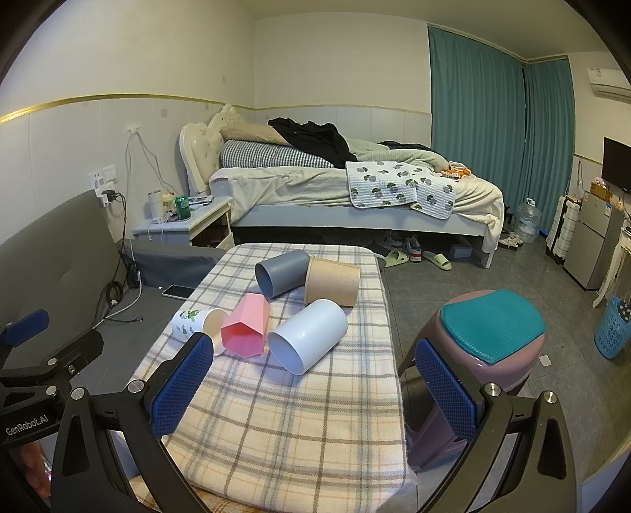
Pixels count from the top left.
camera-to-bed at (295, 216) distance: 144 centimetres
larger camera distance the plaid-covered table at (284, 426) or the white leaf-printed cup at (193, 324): the white leaf-printed cup
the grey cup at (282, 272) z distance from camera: 44 centimetres
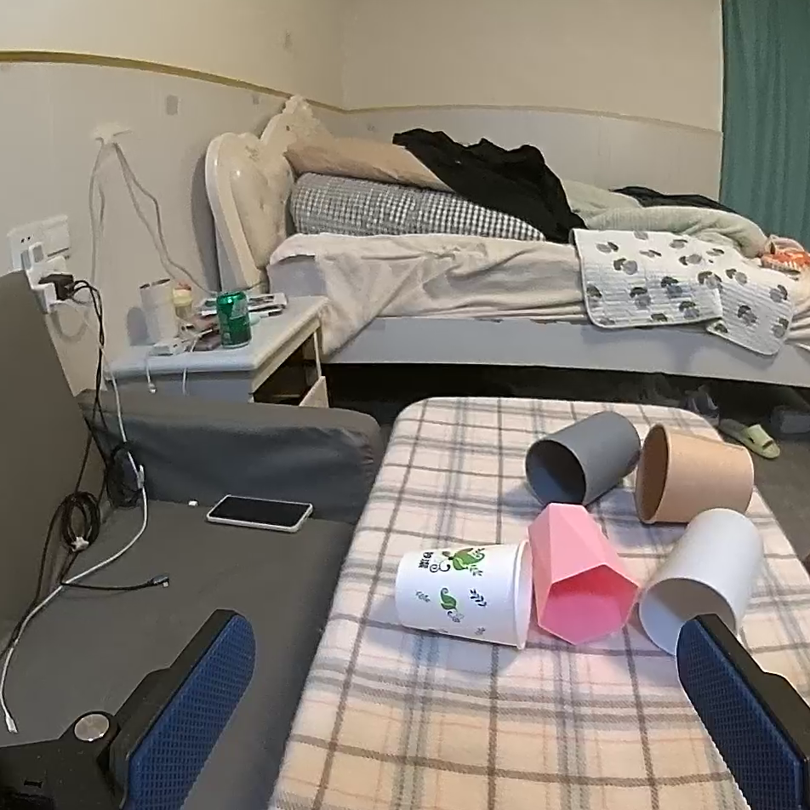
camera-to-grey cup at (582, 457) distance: 43 centimetres
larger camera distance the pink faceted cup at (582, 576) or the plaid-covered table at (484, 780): the pink faceted cup
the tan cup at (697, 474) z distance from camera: 41 centimetres
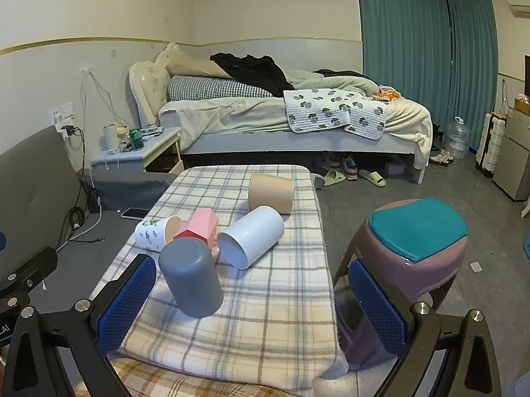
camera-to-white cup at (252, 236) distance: 35 centimetres
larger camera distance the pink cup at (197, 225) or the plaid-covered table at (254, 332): the pink cup
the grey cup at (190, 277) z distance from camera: 25 centimetres
